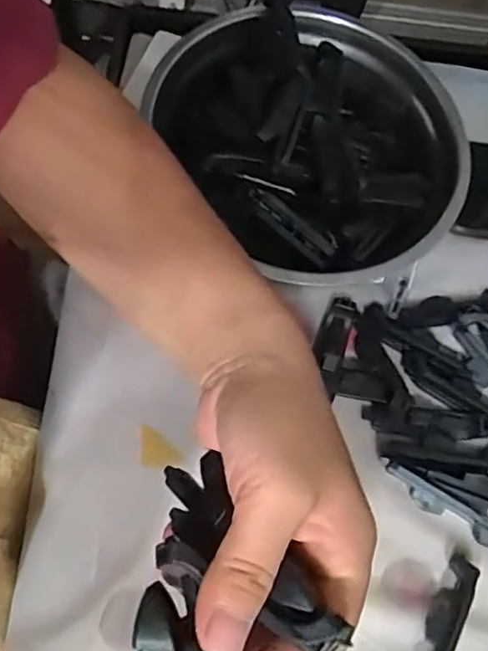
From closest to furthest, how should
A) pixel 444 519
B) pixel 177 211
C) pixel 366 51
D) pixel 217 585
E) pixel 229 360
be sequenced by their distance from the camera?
pixel 217 585, pixel 229 360, pixel 177 211, pixel 444 519, pixel 366 51

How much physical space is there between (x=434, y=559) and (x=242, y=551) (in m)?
0.218

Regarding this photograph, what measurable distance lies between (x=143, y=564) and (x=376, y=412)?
0.559ft

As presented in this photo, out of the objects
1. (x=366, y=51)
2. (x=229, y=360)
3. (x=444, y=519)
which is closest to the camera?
(x=229, y=360)

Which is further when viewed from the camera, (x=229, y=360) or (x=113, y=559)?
(x=113, y=559)

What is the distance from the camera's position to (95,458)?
352 mm

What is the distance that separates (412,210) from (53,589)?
1.021 feet

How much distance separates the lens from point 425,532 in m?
0.359

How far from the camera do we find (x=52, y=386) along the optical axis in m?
0.361

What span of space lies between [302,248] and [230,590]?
22.2cm

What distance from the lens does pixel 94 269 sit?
10.53 inches

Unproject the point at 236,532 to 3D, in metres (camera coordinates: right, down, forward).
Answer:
(-0.004, 0.067, 0.185)

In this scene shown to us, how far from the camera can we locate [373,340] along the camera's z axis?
1.271 feet

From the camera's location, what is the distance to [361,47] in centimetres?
40.3

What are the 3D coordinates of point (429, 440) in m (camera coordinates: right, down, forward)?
(0.111, 0.071, 0.364)

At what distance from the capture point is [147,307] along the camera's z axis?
0.847 ft

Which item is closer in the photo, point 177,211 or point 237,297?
point 237,297

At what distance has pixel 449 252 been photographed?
0.408 meters

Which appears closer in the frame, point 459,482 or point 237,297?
point 237,297

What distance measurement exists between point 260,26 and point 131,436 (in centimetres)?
28.7

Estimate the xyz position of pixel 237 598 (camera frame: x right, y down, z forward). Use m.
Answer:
(-0.003, 0.085, 0.180)

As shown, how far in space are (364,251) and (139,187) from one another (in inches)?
6.25

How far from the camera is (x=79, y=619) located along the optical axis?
31.2 cm
